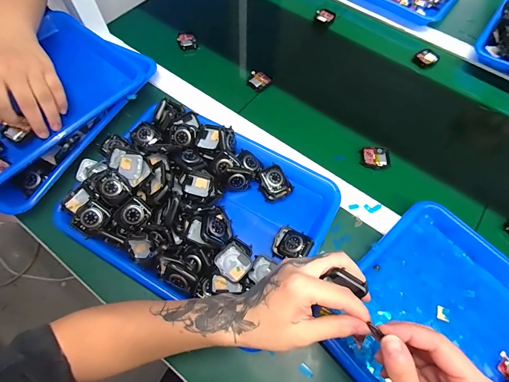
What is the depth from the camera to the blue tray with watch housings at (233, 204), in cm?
40.9
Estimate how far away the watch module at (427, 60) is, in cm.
59.0
